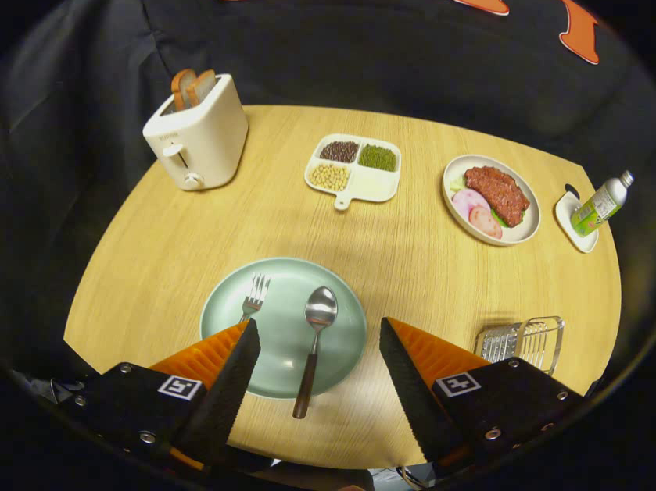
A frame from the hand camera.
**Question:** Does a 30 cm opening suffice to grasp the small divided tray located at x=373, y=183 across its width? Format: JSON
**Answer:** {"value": true}

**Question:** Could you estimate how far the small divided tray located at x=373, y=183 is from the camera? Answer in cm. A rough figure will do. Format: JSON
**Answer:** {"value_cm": 44}

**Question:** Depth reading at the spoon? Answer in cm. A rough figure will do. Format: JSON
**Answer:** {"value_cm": 32}

